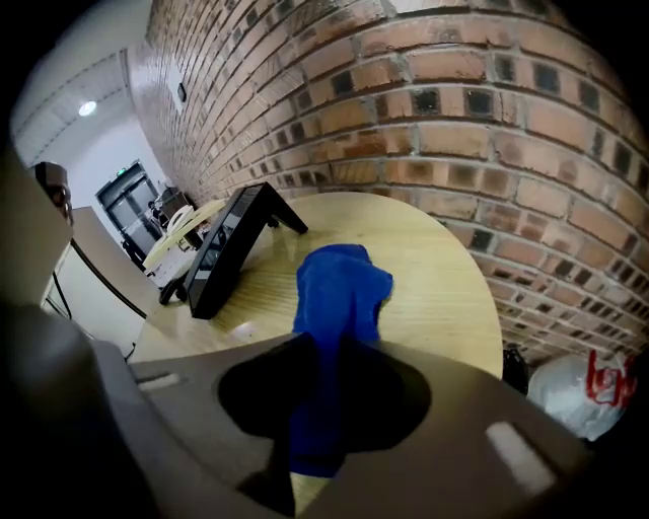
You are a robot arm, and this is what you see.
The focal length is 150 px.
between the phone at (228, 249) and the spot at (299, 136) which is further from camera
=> the spot at (299, 136)
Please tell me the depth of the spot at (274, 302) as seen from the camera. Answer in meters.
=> 0.166 m
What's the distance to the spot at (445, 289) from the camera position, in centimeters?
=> 11.9 cm
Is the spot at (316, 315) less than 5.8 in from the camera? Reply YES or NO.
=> YES
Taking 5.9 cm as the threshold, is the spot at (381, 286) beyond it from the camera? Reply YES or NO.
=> YES
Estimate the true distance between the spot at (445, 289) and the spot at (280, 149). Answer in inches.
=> 19.7 in
